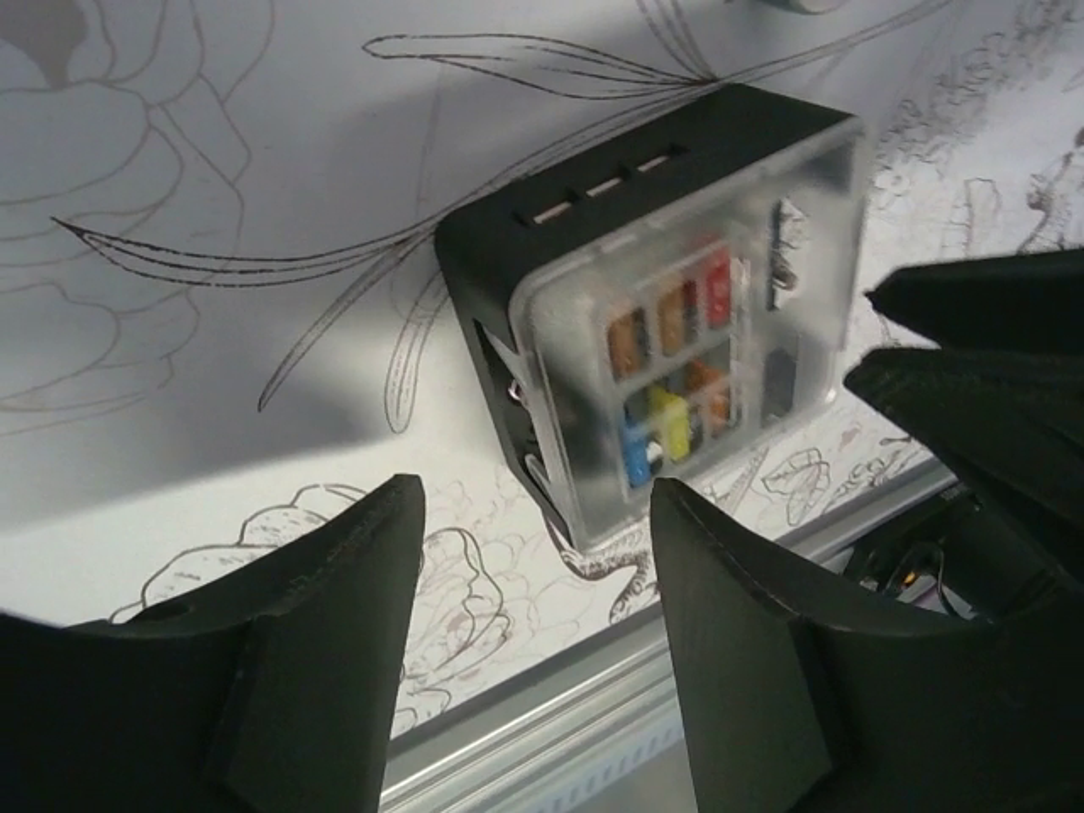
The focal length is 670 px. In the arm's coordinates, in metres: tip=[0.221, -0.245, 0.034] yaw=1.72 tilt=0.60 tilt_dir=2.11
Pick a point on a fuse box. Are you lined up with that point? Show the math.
Fuse box: pixel (652, 288)
Spot straight below the gripper: (457, 420)
Error right in the image ≈ 0.029 m
Error up in the image ≈ 0.045 m
Image right, in the arm's axes = (cos(yaw), sin(yaw)) = (cos(1.72), sin(1.72)) = (-0.149, 0.989)
Image up, in the arm's axes = (-sin(yaw), cos(yaw)) = (-0.989, -0.149)
Move = error right × image right + error up × image up = 0.029 × (-0.149, 0.989) + 0.045 × (-0.989, -0.149) = (-0.049, 0.022) m
New position = tip + move = (0.221, -0.245) + (-0.049, 0.022) = (0.172, -0.223) m
Distance to move = √((-0.049)² + 0.022²) = 0.054 m
Lined up (within 0.02 m)? 0.054 ≥ 0.02, so no
